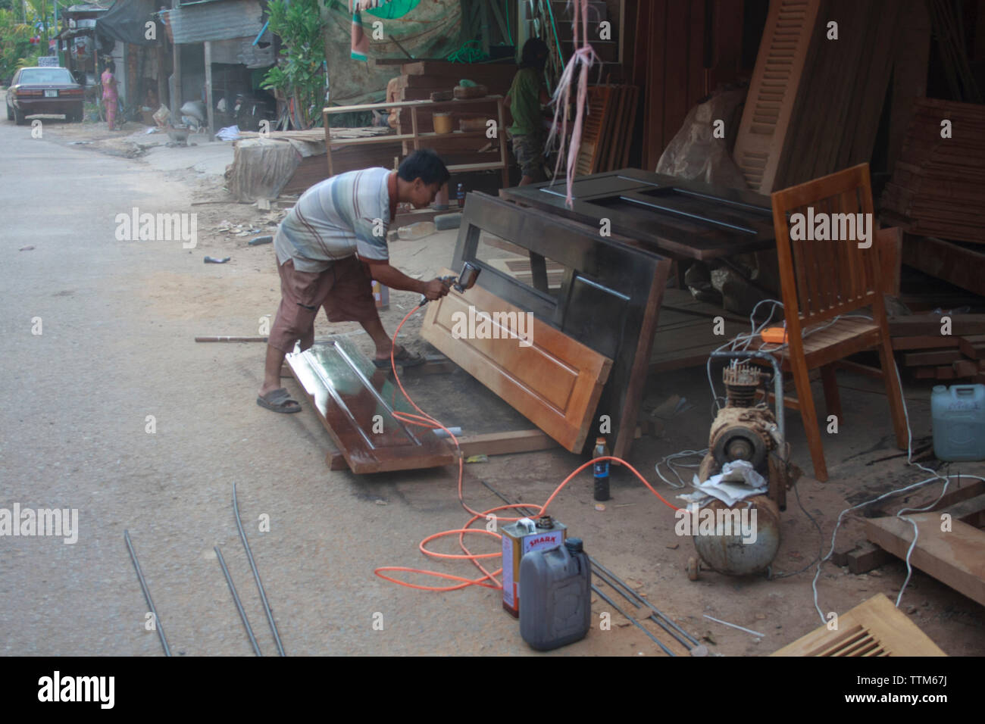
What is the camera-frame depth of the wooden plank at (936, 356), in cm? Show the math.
Edges: (903, 360), (962, 356)
Actual size across the view ≈ 36.5 cm
Size in the image = √((962 - 903)² + (360 - 356)²) = 59 px
Focal length ≈ 880 px
Distance = focal length · actual size / size in the image = 880 · 36.5 / 59 = 544.4 cm
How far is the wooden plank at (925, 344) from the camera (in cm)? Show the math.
Edges: (892, 345), (959, 340)
Actual size across the view ≈ 41.0 cm
Size in the image = √((959 - 892)² + (345 - 340)²) = 67 px
Distance = focal length · actual size / size in the image = 880 · 41.0 / 67 = 538.5 cm
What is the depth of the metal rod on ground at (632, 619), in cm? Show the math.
Edges: (591, 586), (674, 656)
Actual size across the view ≈ 41.2 cm
Size in the image = √((674 - 591)² + (656 - 586)²) = 109 px
Distance = focal length · actual size / size in the image = 880 · 41.2 / 109 = 332.6 cm
